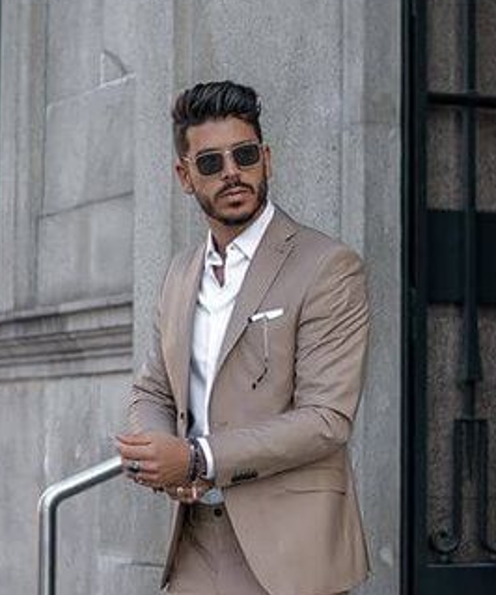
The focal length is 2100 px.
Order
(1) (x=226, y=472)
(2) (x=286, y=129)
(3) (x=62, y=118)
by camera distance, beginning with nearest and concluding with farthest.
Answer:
(1) (x=226, y=472), (2) (x=286, y=129), (3) (x=62, y=118)

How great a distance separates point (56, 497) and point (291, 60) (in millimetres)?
1791

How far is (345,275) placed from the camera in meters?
4.90

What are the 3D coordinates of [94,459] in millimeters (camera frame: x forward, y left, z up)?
(7808, 574, -605)

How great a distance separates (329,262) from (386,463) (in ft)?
7.41

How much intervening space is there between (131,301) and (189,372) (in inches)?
95.9

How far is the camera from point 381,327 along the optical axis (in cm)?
708

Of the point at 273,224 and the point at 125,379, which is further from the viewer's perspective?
the point at 125,379

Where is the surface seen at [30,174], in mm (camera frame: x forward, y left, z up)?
(8648, 892, 505)

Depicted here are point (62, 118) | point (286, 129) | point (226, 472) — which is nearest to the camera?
point (226, 472)

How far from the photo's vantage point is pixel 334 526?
16.0 feet

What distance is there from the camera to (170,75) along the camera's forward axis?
23.6 ft

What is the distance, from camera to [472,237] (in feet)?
24.1

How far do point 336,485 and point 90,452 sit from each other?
10.1ft

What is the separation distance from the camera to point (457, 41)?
745 cm

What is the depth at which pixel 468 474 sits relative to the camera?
7330mm

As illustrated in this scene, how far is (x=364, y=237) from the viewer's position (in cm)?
705

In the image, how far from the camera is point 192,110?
4.86m

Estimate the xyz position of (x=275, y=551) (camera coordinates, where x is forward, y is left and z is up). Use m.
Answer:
(4.79, -0.06, -0.58)

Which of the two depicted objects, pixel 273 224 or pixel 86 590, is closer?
pixel 273 224

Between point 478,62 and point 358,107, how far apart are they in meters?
0.61

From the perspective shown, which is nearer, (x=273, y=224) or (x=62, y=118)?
(x=273, y=224)

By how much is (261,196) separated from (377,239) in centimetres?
216
